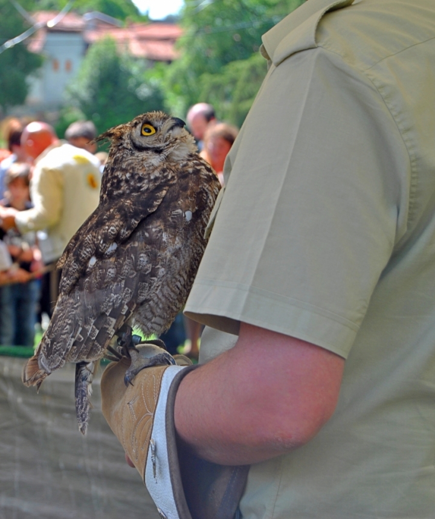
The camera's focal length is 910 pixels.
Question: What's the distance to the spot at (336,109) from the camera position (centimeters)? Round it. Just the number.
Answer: 66

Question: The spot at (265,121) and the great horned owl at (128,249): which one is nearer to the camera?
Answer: spot at (265,121)

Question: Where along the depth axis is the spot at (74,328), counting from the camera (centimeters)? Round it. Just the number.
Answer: 113

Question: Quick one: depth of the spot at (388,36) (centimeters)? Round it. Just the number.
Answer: 70

